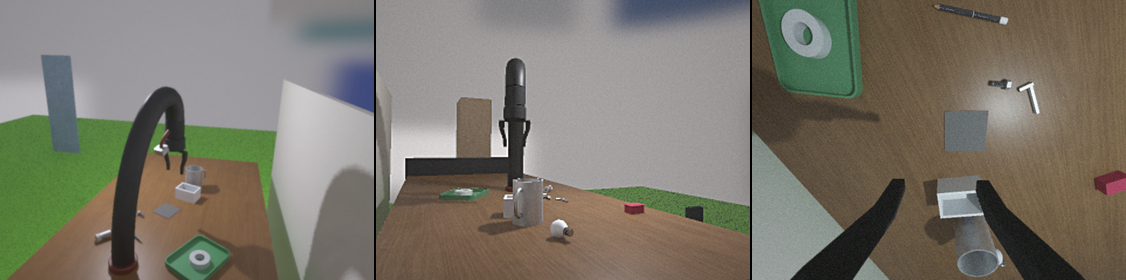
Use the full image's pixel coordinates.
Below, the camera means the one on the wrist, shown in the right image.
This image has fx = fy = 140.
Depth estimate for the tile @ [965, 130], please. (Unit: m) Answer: 0.301 m
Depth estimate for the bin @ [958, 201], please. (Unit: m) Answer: 0.349 m
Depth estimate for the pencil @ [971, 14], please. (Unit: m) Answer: 0.230 m
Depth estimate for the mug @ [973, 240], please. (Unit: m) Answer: 0.280 m
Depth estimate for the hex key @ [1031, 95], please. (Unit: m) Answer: 0.271 m
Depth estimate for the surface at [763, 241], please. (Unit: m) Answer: 0.327 m
